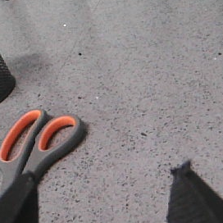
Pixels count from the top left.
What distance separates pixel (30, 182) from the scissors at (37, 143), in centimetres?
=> 25.4 centimetres.
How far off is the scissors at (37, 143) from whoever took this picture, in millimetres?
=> 353 millimetres.
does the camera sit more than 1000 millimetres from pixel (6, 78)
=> No.
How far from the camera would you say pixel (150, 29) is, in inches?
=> 18.6 inches.
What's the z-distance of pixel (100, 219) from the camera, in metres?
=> 0.283 metres.
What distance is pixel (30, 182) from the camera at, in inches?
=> 4.1 inches.
